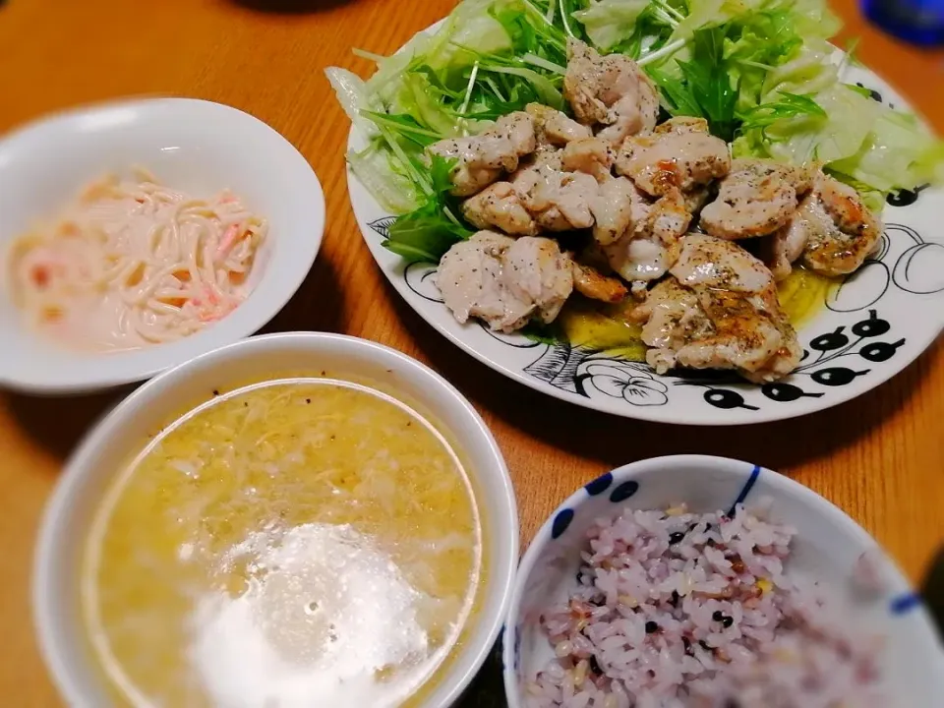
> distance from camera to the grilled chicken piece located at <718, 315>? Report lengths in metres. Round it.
0.39 metres
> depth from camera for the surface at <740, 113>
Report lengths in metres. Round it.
0.46 metres
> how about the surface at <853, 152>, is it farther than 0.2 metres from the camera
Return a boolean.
True
